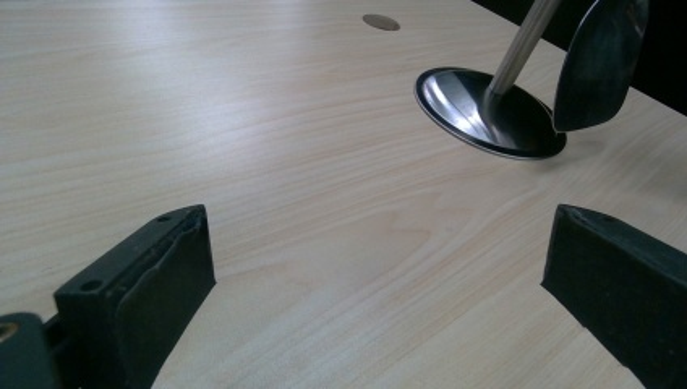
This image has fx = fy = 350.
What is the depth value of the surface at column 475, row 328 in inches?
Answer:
Around 6.9 in.
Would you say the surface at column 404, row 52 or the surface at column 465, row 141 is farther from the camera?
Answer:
The surface at column 404, row 52.
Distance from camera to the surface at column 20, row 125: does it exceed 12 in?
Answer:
Nope.
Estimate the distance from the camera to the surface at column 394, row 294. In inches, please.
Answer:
Around 7.1 in.
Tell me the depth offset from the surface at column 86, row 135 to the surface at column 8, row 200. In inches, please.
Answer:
Around -1.6 in.
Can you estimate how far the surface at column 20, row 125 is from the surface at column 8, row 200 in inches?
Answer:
Around 2.4 in.
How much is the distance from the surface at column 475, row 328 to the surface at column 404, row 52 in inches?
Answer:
Around 12.1 in.
